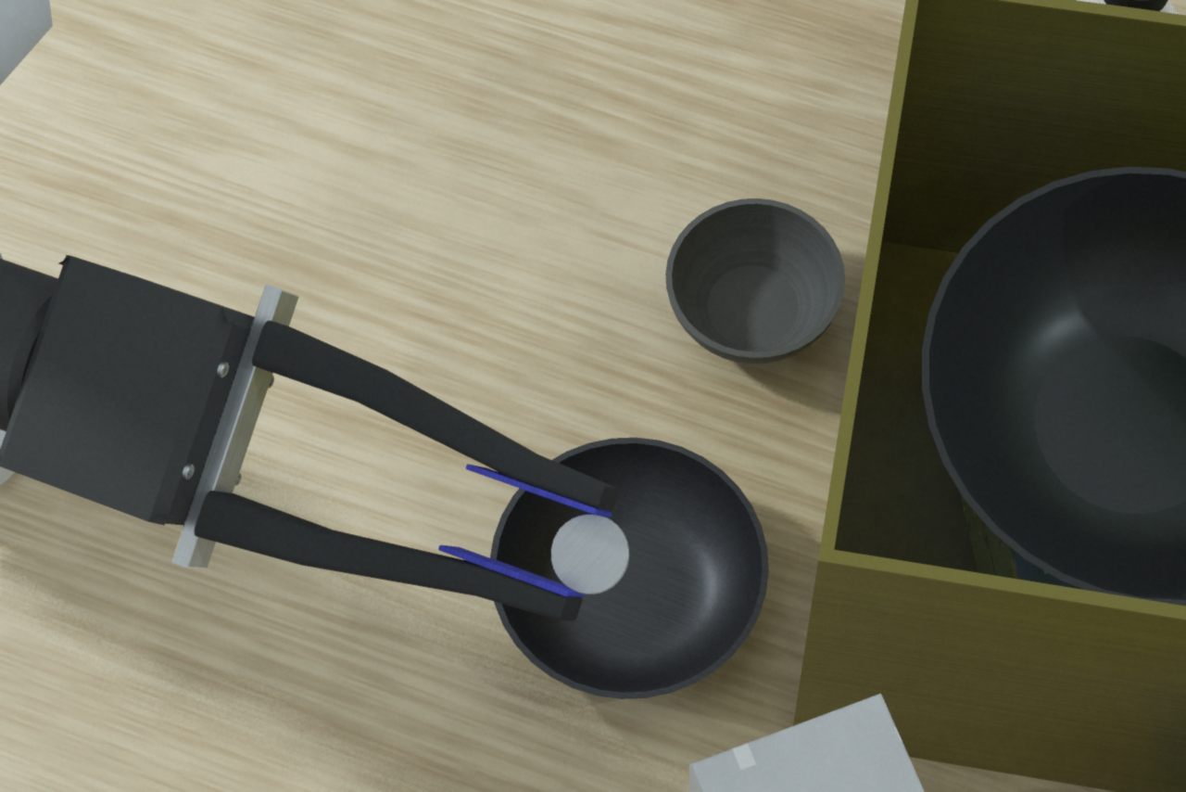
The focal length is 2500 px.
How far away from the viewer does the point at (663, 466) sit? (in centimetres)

115.2 centimetres

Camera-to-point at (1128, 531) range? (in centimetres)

103.8 centimetres

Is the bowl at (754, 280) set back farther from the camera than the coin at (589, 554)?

yes

